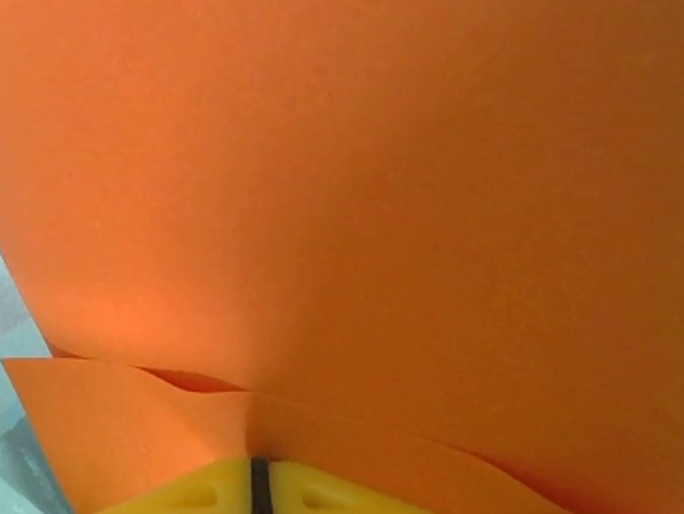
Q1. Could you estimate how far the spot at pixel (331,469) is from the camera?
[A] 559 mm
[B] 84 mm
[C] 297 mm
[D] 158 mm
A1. [B]

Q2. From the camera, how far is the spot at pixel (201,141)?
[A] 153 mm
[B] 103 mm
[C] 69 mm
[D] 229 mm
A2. [C]

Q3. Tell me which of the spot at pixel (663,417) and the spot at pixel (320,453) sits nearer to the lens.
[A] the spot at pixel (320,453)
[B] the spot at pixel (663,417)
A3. [B]

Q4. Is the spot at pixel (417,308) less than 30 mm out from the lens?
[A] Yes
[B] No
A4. [B]

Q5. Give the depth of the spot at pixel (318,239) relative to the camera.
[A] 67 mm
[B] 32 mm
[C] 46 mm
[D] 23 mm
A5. [A]

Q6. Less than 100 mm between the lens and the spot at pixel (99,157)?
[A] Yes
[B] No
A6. [A]

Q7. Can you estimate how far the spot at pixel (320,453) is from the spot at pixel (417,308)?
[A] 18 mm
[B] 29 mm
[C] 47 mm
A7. [B]

